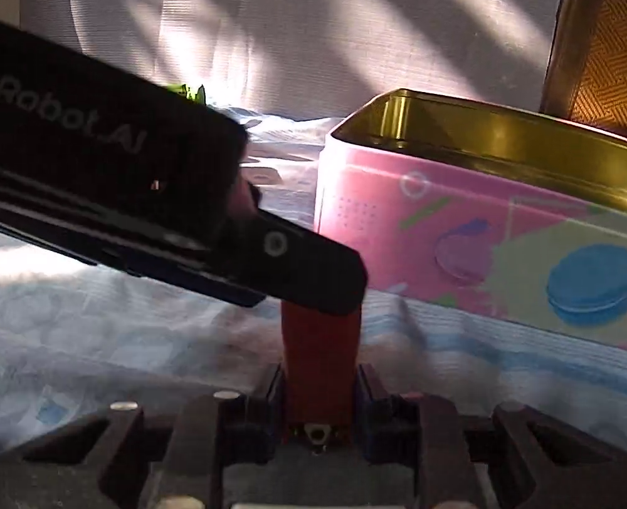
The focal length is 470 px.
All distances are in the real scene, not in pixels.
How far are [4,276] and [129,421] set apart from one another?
0.187m

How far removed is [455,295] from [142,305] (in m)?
0.151

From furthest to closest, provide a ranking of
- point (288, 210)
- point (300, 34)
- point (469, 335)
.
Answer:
point (300, 34), point (288, 210), point (469, 335)

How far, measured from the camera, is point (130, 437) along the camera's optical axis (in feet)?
0.248

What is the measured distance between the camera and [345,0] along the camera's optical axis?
1.558ft

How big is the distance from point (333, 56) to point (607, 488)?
20.86 inches

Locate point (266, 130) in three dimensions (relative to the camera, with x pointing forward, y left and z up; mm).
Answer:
(485, 50, 132)

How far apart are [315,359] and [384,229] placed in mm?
117

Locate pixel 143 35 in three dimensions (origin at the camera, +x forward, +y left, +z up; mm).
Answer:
(568, 235, 303)

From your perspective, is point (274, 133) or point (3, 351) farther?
point (274, 133)

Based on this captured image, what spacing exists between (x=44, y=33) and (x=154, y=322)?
2.195ft

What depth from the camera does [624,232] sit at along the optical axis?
7.22 inches

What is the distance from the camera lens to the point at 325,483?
13.6cm

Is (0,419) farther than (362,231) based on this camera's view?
No

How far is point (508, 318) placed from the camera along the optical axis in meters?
0.222

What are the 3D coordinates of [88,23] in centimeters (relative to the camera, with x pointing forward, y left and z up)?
(57.7, 33.4, 34.5)

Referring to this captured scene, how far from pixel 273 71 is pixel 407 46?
16.5cm

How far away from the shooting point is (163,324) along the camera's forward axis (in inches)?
7.73

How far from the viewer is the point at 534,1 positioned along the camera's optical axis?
0.407 m

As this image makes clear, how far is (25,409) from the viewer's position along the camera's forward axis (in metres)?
0.142

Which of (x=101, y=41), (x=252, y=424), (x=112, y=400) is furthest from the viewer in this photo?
(x=101, y=41)

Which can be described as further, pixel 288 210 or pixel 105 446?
pixel 288 210

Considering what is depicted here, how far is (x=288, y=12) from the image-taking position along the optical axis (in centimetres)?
50.1
